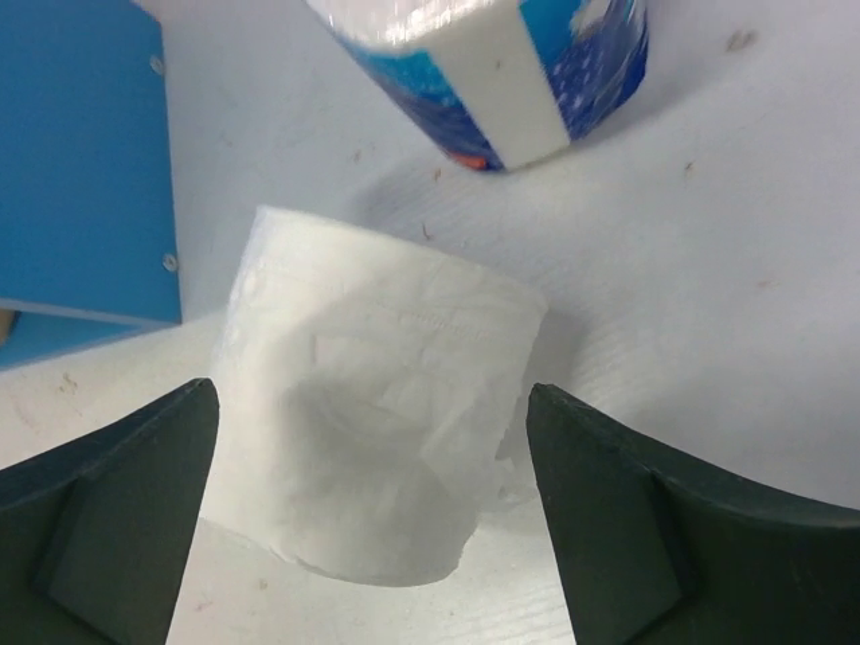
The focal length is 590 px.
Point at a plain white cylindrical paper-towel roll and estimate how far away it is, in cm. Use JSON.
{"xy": [380, 332], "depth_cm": 16.0}
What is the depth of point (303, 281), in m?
0.164
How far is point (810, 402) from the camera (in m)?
0.203
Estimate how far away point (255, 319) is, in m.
0.170
